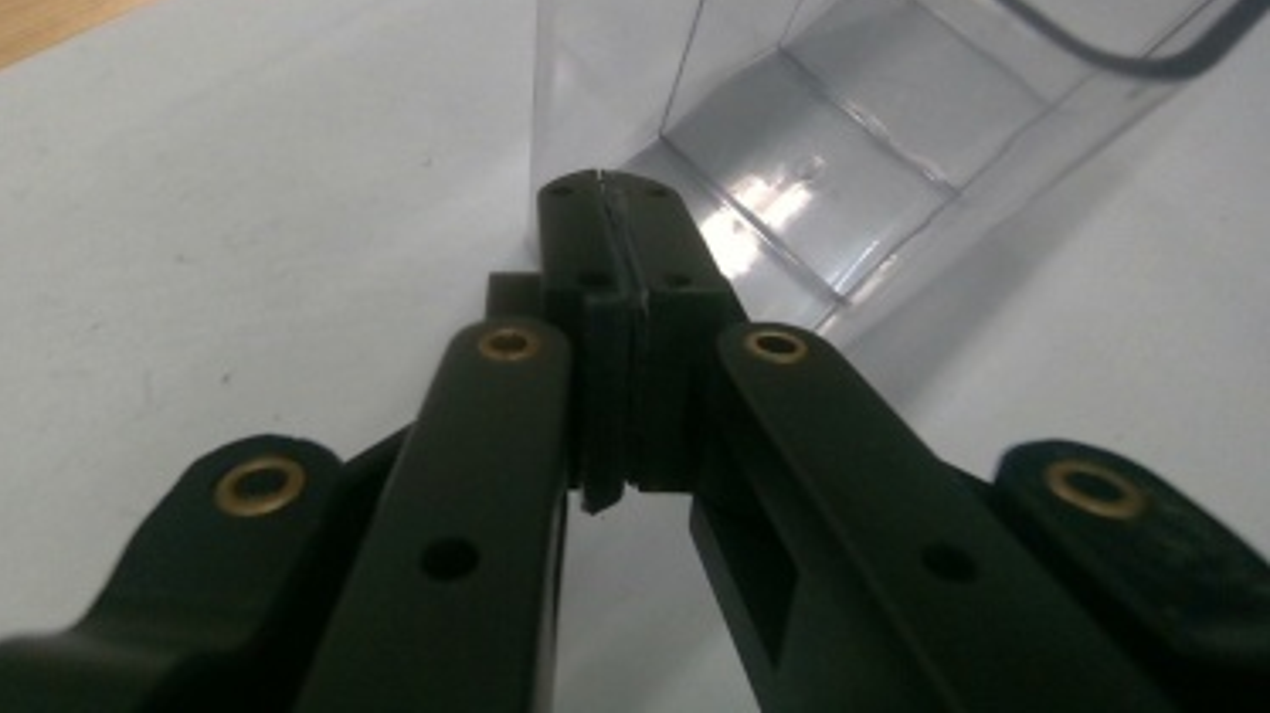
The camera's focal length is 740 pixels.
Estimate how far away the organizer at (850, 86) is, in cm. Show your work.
Real size ≈ 14.4 cm
Opposite edges: (538, 118), (1135, 118)
Size in the image = 1135 − 538 = 597 px
Distance = focal length × real size / size in the image = 740 × 14.4 / 597 = 17.8 cm
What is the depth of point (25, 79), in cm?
16.5
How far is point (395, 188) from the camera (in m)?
0.158
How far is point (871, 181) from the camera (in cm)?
16.4
